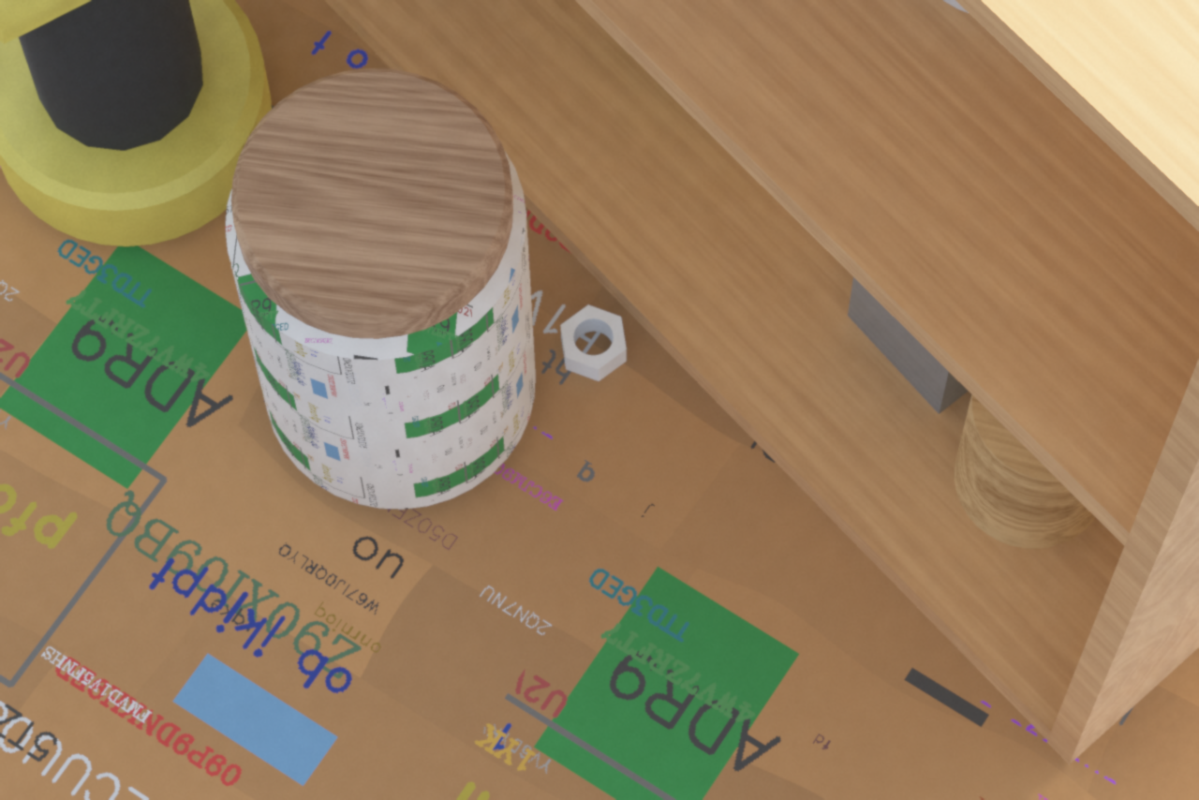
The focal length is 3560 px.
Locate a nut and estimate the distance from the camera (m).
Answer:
(587,324), 1.123 m

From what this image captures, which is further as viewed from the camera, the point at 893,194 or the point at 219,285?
the point at 219,285

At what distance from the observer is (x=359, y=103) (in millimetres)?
996

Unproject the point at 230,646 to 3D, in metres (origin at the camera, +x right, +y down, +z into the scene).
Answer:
(-0.113, 0.076, 1.090)

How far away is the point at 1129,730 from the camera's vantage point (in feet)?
3.540

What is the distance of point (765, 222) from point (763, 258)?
12 mm

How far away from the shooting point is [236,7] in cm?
113.6

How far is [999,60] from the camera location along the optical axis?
3.135 feet

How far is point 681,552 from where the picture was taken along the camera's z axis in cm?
110.1

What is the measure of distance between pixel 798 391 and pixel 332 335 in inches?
7.27

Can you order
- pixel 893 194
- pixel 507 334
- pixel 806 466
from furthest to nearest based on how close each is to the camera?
pixel 806 466, pixel 507 334, pixel 893 194

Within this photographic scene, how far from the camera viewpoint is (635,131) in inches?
45.05

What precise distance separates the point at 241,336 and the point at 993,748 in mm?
270

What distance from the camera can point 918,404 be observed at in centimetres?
110.9

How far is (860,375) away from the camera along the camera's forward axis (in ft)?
3.650

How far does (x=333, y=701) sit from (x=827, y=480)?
16.6 cm

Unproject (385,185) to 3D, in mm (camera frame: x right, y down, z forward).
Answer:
(-59, -60, 986)

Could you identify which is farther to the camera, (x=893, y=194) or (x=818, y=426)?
(x=818, y=426)
